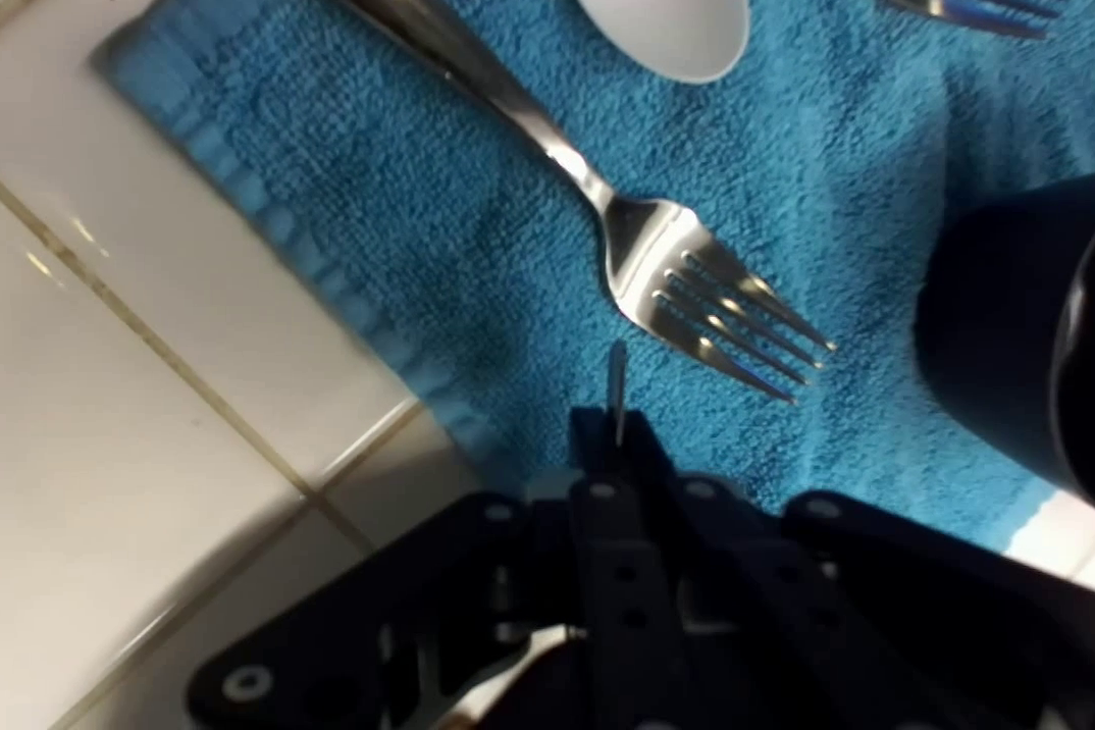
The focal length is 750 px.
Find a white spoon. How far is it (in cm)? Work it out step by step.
Location: (681, 33)
Endpoints: (609, 39), (746, 39)
Apparent span = 746 - 609 = 137 px
Actual span ≈ 3.2 cm
Distance = focal length * actual span / apparent span = 750 * 3.2 / 137 = 17.5 cm
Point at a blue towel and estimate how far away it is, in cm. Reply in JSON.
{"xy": [885, 116], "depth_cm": 19.6}
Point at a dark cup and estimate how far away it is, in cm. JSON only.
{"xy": [1022, 298], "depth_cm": 18.1}
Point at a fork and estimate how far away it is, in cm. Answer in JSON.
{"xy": [686, 290], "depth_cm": 18.6}
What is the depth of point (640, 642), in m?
0.08
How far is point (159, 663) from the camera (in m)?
0.17
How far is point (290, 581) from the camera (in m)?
0.18
